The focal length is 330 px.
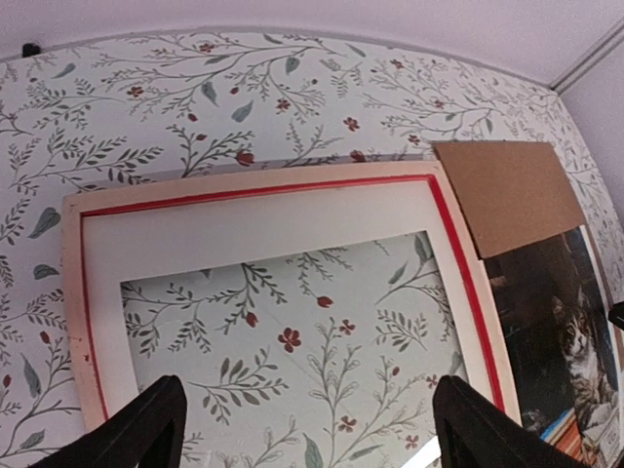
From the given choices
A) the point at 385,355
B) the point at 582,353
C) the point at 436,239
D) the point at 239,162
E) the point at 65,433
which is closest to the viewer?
the point at 65,433

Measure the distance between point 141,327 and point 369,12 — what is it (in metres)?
0.43

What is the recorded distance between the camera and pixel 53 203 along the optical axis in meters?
0.21

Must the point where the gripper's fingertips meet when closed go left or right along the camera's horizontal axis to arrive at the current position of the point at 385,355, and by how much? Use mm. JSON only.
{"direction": "right", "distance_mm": 60}

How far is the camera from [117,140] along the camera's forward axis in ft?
0.79

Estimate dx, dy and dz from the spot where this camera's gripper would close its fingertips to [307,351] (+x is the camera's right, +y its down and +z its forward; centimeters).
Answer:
(-0.2, 3.6, 13.6)

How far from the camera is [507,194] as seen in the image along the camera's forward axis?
355 millimetres

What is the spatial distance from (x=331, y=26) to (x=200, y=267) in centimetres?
33.6

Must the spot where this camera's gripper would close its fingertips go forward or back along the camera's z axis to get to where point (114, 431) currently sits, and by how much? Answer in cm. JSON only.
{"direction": "back", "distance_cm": 3.6}

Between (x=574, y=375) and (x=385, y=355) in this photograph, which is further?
(x=574, y=375)

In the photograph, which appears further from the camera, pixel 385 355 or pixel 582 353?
pixel 582 353

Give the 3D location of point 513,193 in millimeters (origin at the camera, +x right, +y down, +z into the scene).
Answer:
(254, -45, 360)

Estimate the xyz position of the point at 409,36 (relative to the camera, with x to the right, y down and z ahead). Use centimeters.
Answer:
(14.4, -28.0, 41.2)

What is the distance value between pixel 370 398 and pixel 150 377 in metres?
0.16

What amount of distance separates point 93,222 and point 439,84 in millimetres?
430

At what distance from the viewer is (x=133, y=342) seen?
0.643 feet

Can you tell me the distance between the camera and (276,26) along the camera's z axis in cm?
34.7

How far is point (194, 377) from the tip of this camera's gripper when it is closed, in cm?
14.1

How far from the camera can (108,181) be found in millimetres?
228

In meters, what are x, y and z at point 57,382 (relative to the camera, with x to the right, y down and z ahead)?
(-0.174, 0.106, 0.167)

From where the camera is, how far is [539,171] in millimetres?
405

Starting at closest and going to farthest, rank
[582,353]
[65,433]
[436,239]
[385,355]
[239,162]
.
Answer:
[65,433], [385,355], [239,162], [436,239], [582,353]

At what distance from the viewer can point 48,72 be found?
0.791ft

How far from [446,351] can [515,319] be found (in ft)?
0.32

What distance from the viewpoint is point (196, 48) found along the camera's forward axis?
301mm

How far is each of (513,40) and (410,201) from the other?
0.43m
